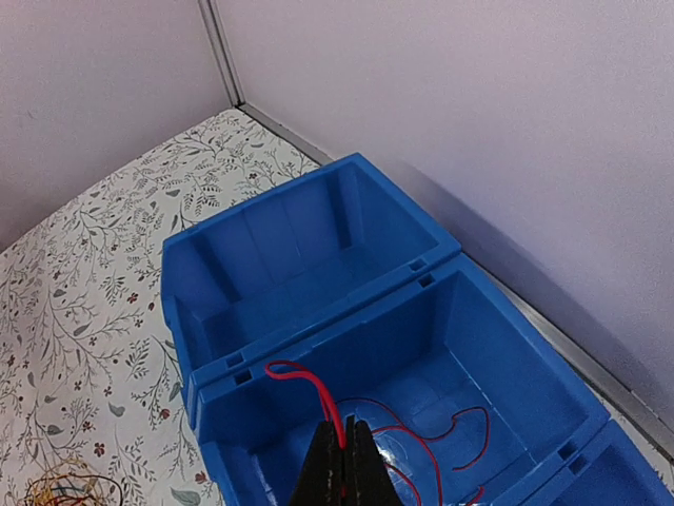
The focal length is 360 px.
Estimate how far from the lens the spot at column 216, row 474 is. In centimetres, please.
21.5 cm

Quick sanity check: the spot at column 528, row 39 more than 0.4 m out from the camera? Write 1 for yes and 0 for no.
0

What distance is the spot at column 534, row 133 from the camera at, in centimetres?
23.7 cm

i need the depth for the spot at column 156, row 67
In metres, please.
0.635 m

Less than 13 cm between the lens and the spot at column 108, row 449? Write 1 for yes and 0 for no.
0

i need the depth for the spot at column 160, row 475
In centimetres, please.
26.1 cm

